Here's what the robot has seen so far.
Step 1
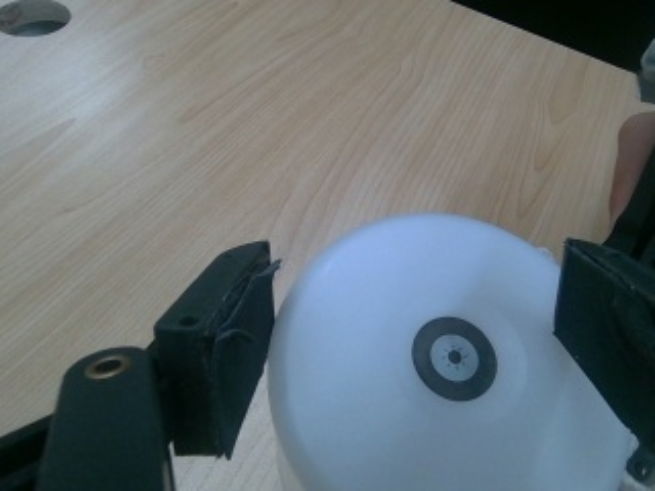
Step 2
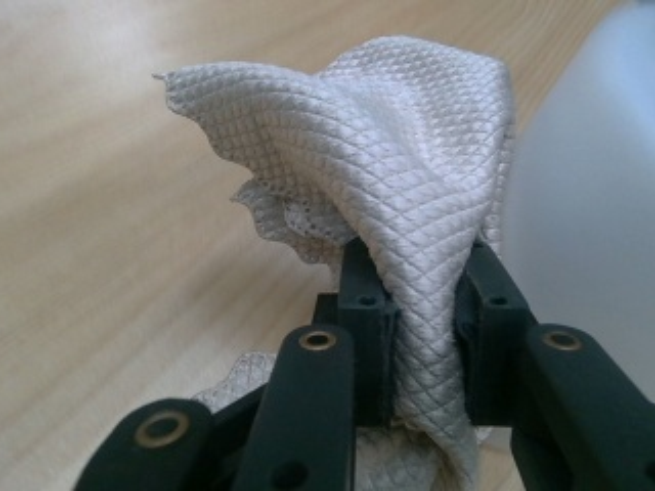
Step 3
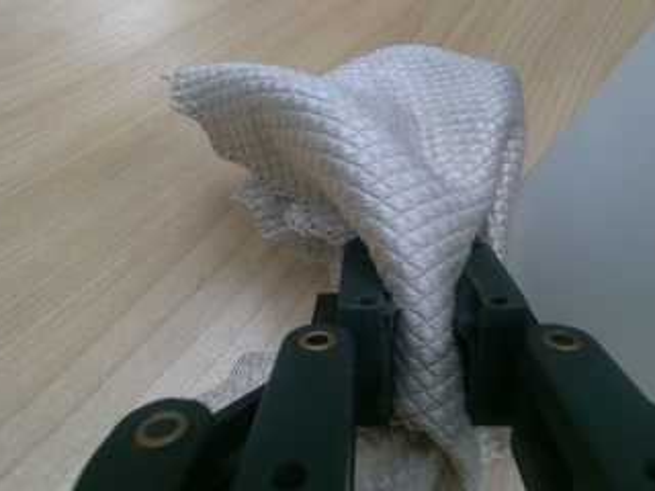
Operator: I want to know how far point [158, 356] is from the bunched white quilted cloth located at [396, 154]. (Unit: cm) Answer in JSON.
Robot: {"result_cm": 9.4}
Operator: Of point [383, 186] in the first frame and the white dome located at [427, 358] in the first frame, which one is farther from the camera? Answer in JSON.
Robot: {"result": "point [383, 186] in the first frame"}
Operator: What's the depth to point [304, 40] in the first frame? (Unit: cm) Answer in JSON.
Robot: {"result_cm": 36.2}
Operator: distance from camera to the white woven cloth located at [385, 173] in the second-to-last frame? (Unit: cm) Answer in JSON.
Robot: {"result_cm": 8.3}
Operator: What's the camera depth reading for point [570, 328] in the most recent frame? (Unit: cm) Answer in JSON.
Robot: {"result_cm": 6.9}
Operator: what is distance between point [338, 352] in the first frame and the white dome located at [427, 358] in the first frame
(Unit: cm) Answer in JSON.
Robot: {"result_cm": 1.9}
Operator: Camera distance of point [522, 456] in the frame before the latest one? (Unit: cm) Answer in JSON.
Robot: {"result_cm": 6.9}
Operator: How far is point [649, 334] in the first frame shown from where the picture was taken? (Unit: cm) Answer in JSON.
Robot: {"result_cm": 6.2}
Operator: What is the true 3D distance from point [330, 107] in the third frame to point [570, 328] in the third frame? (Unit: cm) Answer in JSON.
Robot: {"result_cm": 5.9}
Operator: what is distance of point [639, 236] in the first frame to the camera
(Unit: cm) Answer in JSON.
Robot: {"result_cm": 14.1}
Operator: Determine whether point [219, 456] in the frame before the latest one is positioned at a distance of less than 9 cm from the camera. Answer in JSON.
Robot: {"result": true}
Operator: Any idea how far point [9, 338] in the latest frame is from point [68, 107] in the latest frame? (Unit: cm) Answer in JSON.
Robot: {"result_cm": 8.5}
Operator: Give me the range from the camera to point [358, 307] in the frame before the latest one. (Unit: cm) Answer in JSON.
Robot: {"result_cm": 7.5}
